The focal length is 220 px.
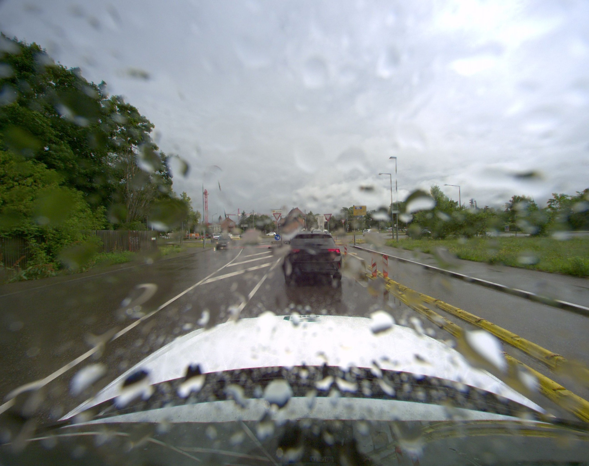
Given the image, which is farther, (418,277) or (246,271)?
(246,271)

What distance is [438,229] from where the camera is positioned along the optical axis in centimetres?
2304

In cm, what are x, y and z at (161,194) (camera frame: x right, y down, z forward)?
(-1524, -408, 2445)

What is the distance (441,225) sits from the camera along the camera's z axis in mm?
22814

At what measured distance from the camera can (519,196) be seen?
234 feet

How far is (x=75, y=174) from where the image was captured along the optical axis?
564 inches

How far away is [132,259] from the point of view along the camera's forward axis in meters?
14.3

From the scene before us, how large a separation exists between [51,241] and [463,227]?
32.3m

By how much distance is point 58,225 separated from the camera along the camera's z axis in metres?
10.4

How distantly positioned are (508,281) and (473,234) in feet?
64.8

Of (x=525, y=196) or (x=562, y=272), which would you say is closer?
(x=562, y=272)

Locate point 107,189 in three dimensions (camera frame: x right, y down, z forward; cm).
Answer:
(-1364, -296, 1569)

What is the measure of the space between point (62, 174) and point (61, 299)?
978 cm

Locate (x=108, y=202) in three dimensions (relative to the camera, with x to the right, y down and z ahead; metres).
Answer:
(-14.49, -2.18, 16.80)

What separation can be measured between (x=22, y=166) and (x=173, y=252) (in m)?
10.5

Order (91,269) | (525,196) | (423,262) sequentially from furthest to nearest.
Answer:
(525,196) → (91,269) → (423,262)

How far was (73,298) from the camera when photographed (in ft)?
32.0

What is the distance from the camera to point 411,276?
682 centimetres

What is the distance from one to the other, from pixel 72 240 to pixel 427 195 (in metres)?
29.6

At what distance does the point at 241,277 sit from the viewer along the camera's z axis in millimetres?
7721

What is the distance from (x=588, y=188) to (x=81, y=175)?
73292mm

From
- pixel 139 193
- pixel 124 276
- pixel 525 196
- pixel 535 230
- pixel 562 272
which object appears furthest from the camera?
pixel 525 196

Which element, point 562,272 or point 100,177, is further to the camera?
point 100,177
